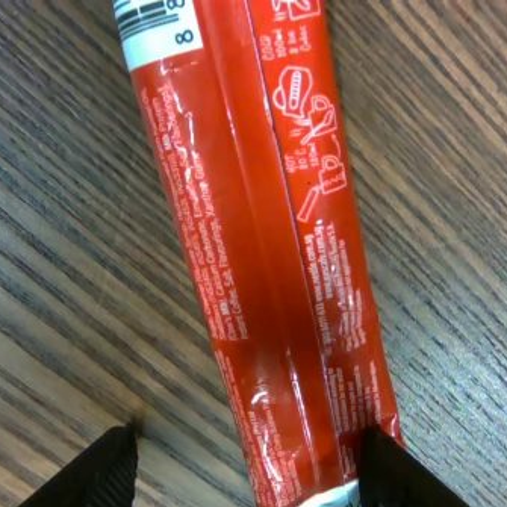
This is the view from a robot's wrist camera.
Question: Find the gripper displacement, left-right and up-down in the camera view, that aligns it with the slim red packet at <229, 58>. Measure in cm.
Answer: 0.2cm left / 7.0cm up.

